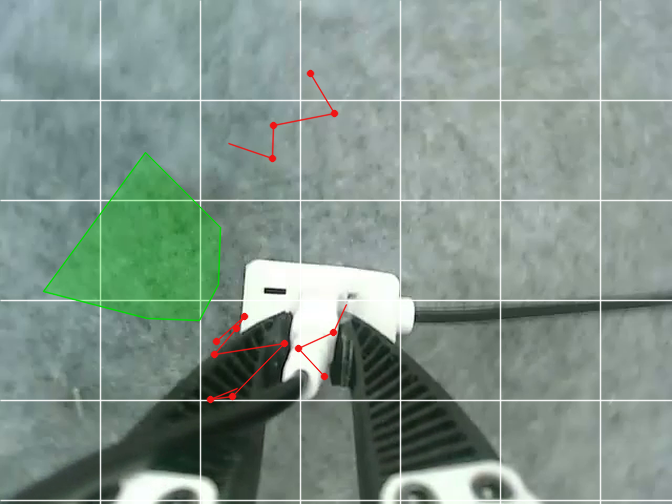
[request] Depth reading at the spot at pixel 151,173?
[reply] 158 mm
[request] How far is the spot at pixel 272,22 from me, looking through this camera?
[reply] 168 mm
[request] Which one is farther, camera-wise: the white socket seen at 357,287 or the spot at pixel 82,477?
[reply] the white socket seen at 357,287
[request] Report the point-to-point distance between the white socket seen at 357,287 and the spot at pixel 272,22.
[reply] 99 mm
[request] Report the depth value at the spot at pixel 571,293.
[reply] 188 mm
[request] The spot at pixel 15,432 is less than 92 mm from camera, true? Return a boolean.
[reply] false
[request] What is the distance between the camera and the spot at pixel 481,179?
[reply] 182 mm
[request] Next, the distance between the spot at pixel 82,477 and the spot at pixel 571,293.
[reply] 175 mm
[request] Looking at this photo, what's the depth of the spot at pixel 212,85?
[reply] 163 mm
